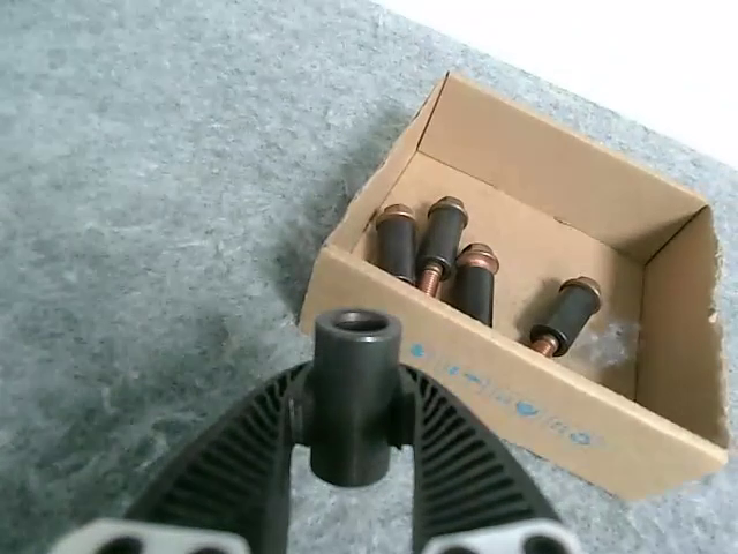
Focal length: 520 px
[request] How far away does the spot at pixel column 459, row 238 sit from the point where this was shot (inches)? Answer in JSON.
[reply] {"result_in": 9.9}
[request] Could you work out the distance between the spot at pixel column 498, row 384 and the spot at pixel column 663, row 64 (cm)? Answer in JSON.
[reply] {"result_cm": 31.9}
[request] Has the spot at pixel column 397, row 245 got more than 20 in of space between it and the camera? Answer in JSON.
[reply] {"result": false}
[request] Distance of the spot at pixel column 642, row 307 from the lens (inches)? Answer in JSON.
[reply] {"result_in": 10.8}
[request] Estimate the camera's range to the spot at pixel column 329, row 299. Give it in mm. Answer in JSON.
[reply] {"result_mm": 188}
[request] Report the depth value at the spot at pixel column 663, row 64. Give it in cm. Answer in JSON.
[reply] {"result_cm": 37.8}
